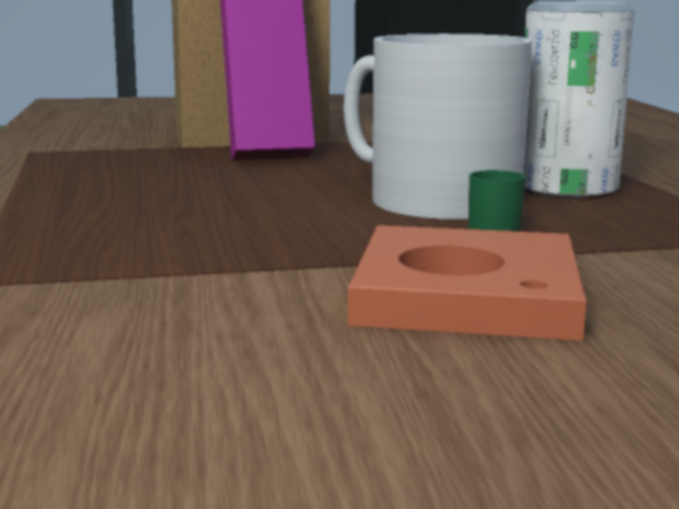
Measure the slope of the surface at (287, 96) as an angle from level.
65°
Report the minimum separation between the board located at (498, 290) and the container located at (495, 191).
5 cm
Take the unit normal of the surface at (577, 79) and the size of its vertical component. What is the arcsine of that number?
0°
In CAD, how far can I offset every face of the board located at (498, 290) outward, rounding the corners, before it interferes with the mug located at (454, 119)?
9 cm
